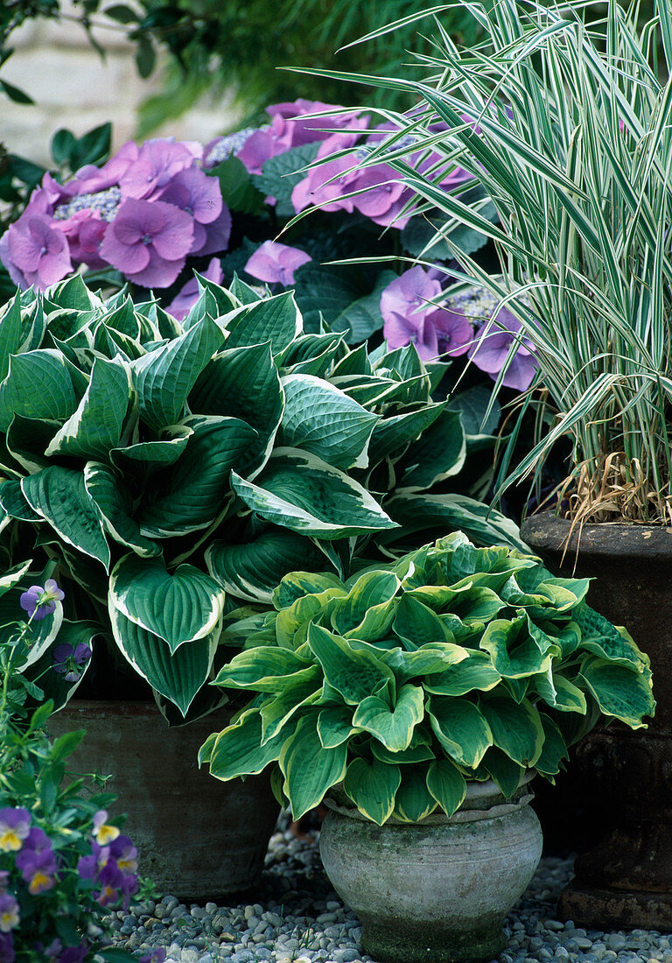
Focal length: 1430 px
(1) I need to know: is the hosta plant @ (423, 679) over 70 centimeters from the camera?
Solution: yep
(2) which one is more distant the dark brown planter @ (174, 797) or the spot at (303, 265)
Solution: spot at (303, 265)
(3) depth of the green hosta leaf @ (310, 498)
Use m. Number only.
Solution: 1.367
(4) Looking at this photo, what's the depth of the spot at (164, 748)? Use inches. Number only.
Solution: 55.2
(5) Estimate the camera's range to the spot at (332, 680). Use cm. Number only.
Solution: 123.0
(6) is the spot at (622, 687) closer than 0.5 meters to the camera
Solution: nope
